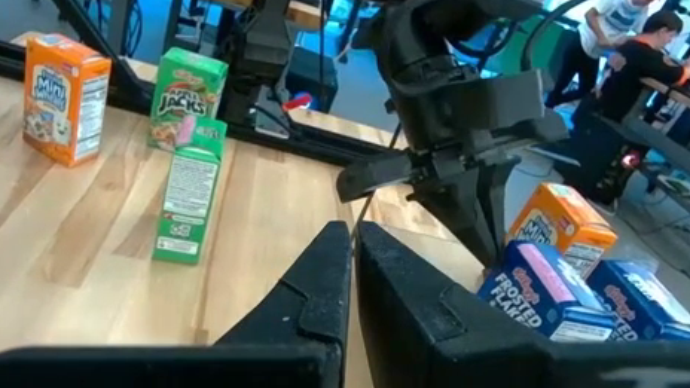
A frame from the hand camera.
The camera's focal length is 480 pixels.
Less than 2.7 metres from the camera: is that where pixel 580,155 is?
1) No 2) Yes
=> 1
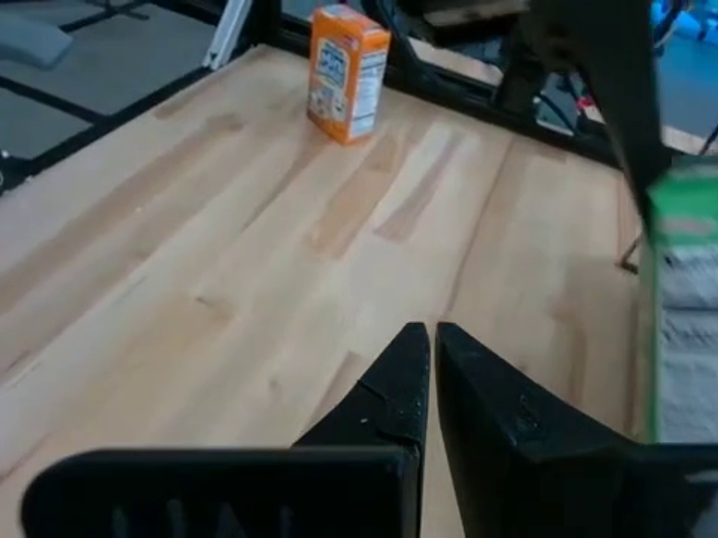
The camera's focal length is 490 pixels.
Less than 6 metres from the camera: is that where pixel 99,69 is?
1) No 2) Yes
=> 2
